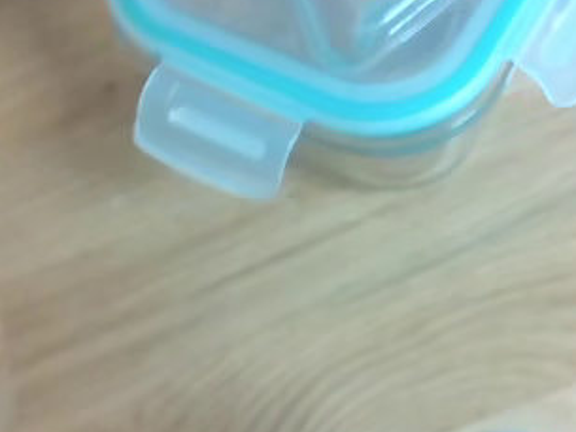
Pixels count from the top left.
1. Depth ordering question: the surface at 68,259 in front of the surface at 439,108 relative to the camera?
No.
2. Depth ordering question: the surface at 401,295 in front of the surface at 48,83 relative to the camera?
Yes.
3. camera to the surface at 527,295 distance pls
About 35.1 cm.
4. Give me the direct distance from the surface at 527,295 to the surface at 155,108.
About 12.8 cm.
